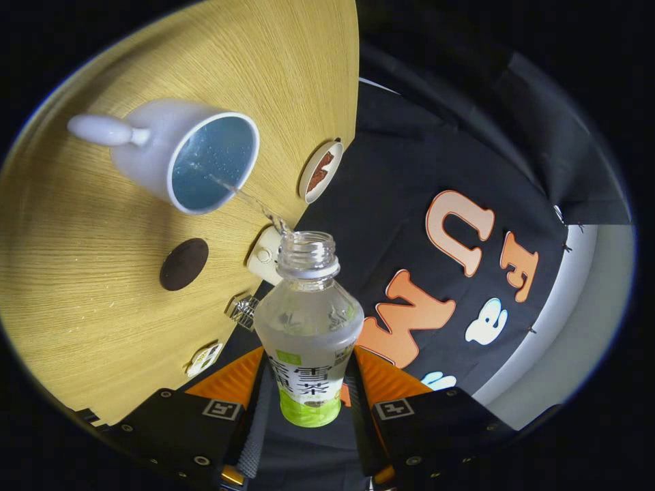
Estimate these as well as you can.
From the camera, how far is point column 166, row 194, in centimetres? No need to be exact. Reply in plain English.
I'd estimate 10 centimetres.
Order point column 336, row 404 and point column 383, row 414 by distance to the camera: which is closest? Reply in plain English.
Point column 383, row 414, it seems.
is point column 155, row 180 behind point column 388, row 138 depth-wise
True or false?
False
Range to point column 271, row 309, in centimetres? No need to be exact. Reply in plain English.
Point column 271, row 309 sits about 10 centimetres away.
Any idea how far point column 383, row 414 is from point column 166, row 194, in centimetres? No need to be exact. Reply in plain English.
Straight line: 16 centimetres.
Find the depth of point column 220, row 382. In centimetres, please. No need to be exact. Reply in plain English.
About 8 centimetres from the camera.
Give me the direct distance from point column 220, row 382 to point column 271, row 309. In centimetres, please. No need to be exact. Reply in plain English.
That's roughly 6 centimetres.
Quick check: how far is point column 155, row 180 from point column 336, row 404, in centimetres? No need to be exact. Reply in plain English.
It comes to 22 centimetres.
